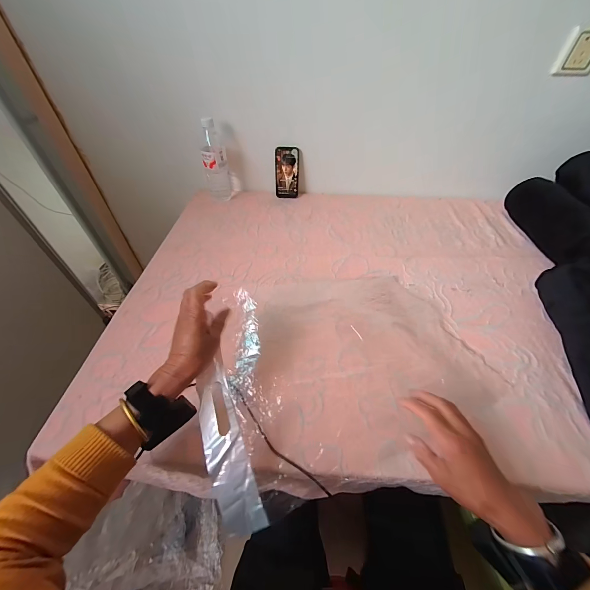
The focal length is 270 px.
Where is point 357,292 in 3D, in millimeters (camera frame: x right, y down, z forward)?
(132, -5, 564)

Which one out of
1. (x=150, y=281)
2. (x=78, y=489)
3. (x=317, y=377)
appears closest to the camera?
(x=78, y=489)

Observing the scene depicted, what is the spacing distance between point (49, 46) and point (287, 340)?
0.963 metres

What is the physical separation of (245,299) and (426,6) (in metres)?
0.969

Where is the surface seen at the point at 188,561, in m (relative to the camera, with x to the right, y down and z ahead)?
(-0.318, 0.799, 0.796)

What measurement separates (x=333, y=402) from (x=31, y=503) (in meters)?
0.354

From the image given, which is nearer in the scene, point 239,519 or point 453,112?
point 239,519

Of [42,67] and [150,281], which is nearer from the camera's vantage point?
[150,281]

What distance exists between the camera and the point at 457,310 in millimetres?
552

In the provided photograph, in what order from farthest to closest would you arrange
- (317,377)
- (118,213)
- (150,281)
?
(118,213) → (150,281) → (317,377)

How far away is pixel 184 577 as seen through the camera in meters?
0.773

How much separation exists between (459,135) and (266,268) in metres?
0.745

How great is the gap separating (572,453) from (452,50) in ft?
3.222

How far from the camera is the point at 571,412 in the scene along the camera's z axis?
1.350 feet

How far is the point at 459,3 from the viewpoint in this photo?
701 mm

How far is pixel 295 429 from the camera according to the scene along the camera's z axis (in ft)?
1.294

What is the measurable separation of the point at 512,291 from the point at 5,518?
0.835m

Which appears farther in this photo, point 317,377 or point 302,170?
point 302,170

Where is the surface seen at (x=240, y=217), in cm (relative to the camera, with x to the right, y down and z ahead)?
(-16.0, -22.9, 78.2)

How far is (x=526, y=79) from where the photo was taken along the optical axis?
0.704 metres

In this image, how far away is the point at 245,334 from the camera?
38.8 centimetres

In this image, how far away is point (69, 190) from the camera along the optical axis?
100.3 centimetres

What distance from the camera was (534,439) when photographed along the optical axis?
0.389m
